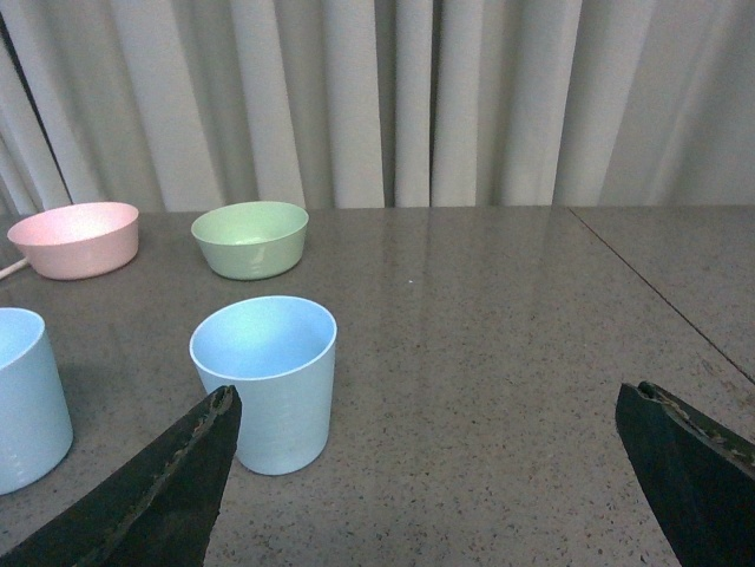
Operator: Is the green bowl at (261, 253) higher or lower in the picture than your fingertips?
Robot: In the picture, the green bowl at (261, 253) appears higher than the fingertips.
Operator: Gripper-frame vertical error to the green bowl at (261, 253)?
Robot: Shift 125 mm down.
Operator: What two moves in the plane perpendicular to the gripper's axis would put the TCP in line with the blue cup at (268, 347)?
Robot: Shift 76 mm to the left and 107 mm down.
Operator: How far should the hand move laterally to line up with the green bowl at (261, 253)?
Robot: From here, 120 mm to the left.
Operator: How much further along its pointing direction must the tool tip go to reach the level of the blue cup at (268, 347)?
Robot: Around 157 mm to go.
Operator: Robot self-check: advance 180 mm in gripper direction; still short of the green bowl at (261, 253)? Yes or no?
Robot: Yes.
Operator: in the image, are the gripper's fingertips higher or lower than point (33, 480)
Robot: The gripper's fingertips are higher in the image.
